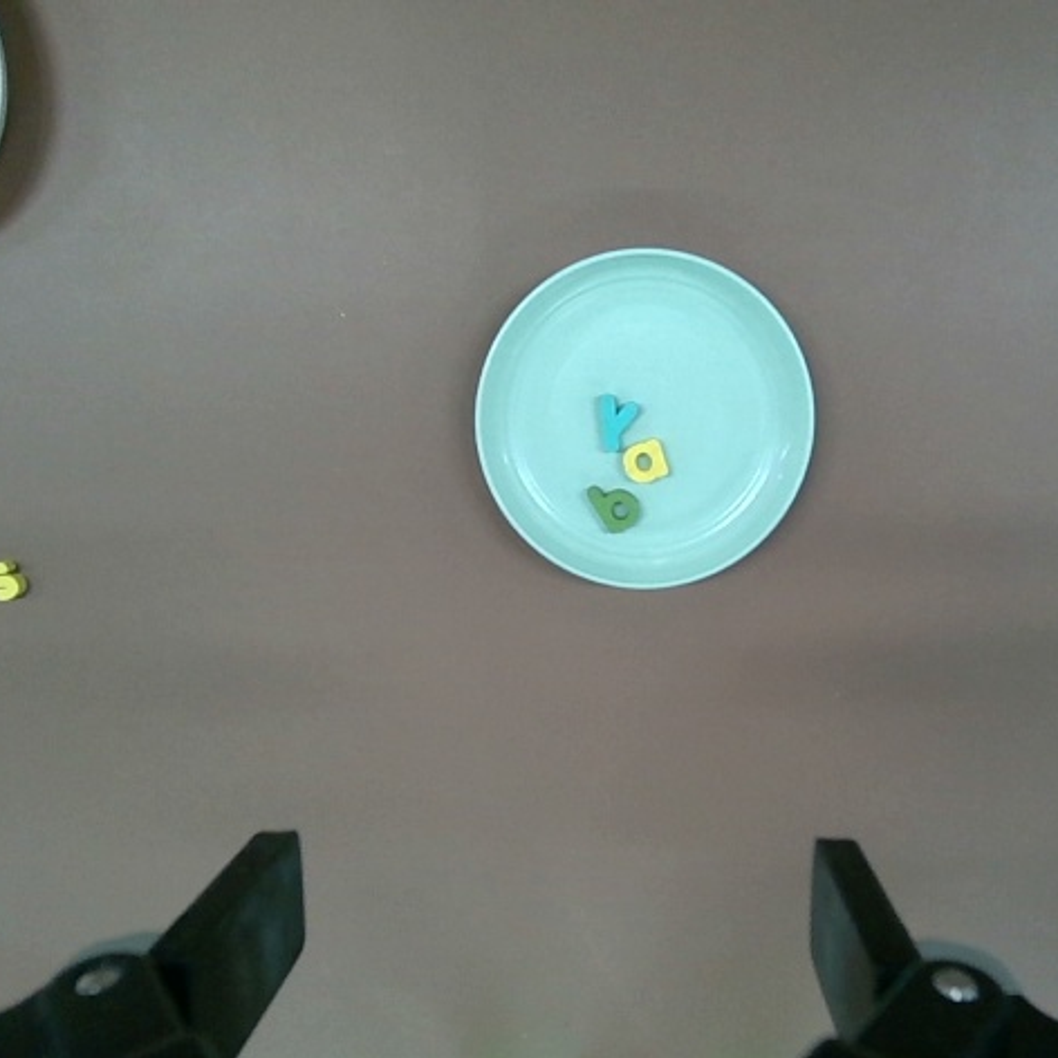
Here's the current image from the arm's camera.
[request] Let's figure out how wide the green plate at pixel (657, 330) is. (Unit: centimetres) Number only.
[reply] 19.7
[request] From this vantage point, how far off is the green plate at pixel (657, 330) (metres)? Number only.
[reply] 0.514
